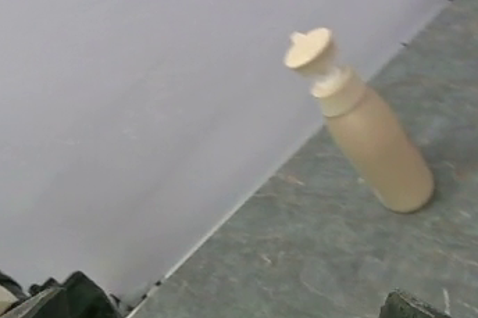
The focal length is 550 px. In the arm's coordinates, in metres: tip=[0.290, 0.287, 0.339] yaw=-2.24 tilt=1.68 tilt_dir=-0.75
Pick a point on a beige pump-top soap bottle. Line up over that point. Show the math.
Beige pump-top soap bottle: pixel (366, 132)
Going straight down, the gripper lands: below the picture
Error right in the picture: about 0.011 m
Error up in the picture: about 0.342 m
Picture right, in the arm's axes = (cos(yaw), sin(yaw)) = (cos(-2.24), sin(-2.24)) = (-0.620, -0.784)
Picture up, in the arm's axes = (-sin(yaw), cos(yaw)) = (0.784, -0.620)
Move = error right * picture right + error up * picture up = 0.011 * (-0.620, -0.784) + 0.342 * (0.784, -0.620) = (0.261, -0.221) m
Goal = tip + move = (0.290, 0.287) + (0.261, -0.221) = (0.551, 0.066) m
Length of the move = sqrt(0.261^2 + (-0.221)^2) = 0.342 m
Lined up already (within 0.02 m)? 0.342 >= 0.02, so no
